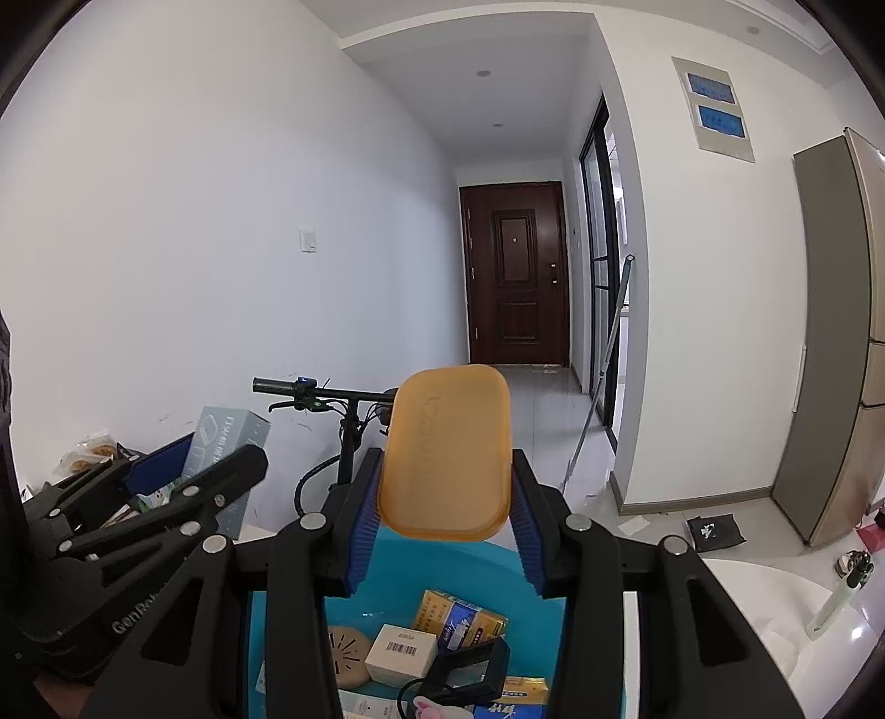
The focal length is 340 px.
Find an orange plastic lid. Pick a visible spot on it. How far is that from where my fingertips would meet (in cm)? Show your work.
Where the fingertips would meet: pixel (443, 463), depth ≈ 12.9 cm
Orange plastic lid: pixel (447, 460), depth ≈ 9.6 cm
Ahead = object depth - fingertip depth = 9.6 - 12.9 = -3.3 cm
Right of the fingertips ≈ 0.1 cm
Down from the fingertips ≈ -1.0 cm
Total distance = √(ahead² + right² + down²) = √((-3.3)² + 0.1² + (-1.0)²) = 3.4 cm
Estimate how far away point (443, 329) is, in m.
3.025
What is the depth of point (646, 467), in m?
1.290
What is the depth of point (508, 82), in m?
1.648
